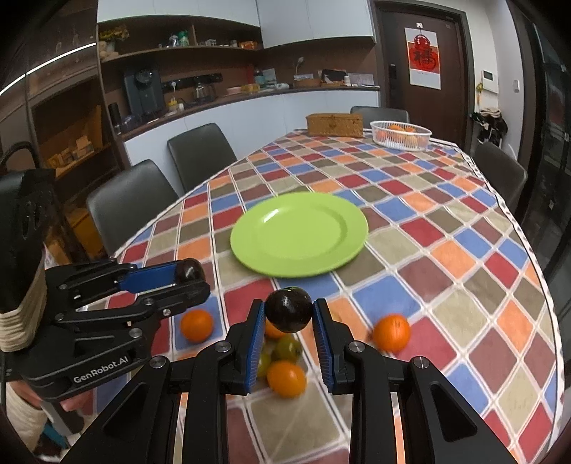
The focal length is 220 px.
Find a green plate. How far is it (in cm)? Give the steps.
Position in the image: (306, 234)
Endpoints: (231, 234), (367, 234)
Size in the image = 367 - 231 = 136 px
Real size ≈ 21.5 cm
Distance = focal length * real size / size in the image = 220 * 21.5 / 136 = 34.8 cm
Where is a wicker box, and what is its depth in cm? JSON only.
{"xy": [330, 124], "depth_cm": 85.7}
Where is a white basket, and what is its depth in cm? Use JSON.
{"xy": [403, 139], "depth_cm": 68.6}
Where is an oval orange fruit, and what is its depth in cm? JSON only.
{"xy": [391, 334], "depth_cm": 18.1}
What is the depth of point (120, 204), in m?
0.685
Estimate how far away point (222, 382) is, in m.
0.065
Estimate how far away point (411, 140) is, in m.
0.671
